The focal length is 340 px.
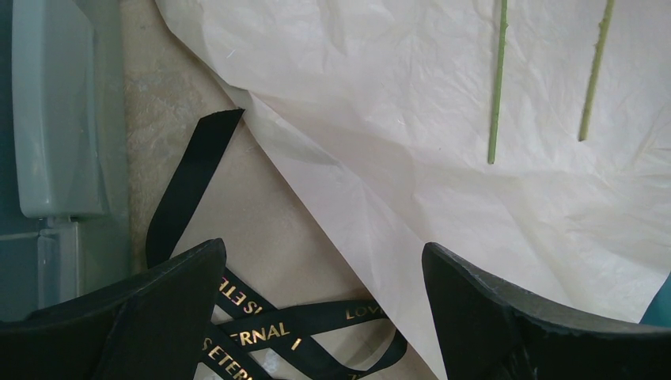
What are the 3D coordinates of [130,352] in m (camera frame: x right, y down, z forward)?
(-0.049, 0.038, 0.080)

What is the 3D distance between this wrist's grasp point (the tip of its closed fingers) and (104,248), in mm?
125

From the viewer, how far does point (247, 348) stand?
25.2 centimetres

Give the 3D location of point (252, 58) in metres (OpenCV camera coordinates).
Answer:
(-0.068, -0.102, 0.262)

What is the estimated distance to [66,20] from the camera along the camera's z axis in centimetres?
13.6

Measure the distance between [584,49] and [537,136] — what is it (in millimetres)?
115

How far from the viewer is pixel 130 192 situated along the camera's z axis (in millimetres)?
248

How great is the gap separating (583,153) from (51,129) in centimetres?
41.2

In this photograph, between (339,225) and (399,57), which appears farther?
(399,57)

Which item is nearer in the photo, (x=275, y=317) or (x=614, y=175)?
(x=275, y=317)

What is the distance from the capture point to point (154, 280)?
0.094 m

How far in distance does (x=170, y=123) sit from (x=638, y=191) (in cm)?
45.0

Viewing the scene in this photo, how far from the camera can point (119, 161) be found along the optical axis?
225 mm

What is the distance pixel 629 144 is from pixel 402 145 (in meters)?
0.256

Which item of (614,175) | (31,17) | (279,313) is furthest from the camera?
(614,175)

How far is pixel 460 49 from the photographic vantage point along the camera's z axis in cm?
32.0

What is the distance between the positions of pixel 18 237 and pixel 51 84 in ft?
0.201

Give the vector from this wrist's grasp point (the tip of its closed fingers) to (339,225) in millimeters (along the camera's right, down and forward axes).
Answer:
(7, -1, 91)

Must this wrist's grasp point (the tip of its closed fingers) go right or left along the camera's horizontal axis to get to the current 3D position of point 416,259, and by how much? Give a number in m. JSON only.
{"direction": "right", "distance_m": 0.065}

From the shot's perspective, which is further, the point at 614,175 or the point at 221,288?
the point at 614,175

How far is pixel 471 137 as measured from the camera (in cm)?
31.5

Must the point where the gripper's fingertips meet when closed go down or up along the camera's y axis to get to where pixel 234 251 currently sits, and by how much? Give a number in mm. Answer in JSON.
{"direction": "down", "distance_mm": 21}

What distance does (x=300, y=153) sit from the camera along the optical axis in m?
0.247

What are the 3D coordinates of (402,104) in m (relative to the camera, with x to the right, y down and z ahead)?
(0.055, -0.076, 0.302)

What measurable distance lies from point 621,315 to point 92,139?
1.185ft

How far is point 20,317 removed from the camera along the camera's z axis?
0.133 m

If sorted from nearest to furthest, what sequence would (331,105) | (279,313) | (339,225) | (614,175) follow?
(339,225) → (279,313) → (331,105) → (614,175)
